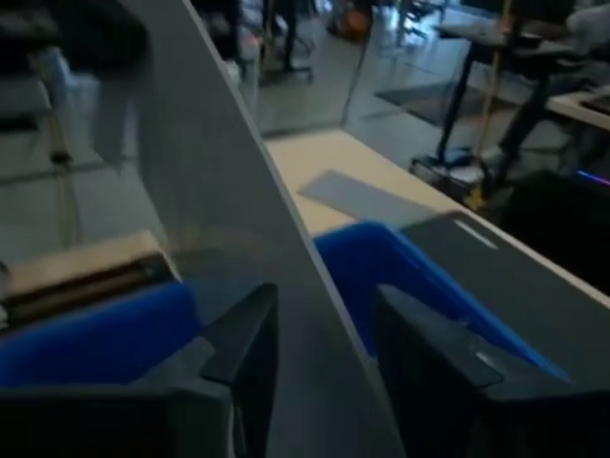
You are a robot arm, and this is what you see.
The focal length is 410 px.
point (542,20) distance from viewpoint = 2.08 meters
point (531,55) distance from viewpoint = 2.19 meters
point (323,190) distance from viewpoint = 1.21 meters
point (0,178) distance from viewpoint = 2.50 meters
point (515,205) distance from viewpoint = 2.02 meters
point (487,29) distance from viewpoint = 2.37 meters
